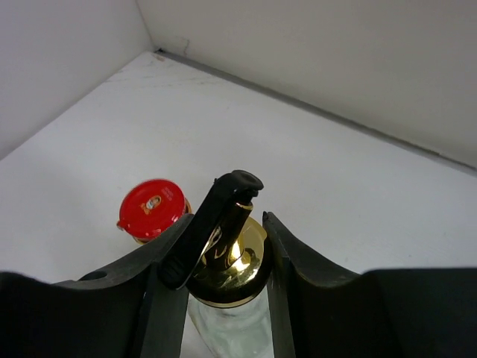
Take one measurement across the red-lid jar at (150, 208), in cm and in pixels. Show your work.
Real size ≈ 6.4 cm
Endpoints: (123, 229), (178, 187)
Size in the image = √((178 - 123)² + (229 - 187)²) = 69 px
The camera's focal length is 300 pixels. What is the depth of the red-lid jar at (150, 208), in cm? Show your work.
Depth = focal length × real size / size in the image = 300 × 6.4 / 69 = 27.8 cm
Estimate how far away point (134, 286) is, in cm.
6.6
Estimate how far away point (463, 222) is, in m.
0.381
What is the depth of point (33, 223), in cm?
44.6
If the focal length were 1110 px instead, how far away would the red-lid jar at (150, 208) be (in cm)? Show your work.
Depth = focal length × real size / size in the image = 1110 × 6.4 / 69 = 103.0 cm
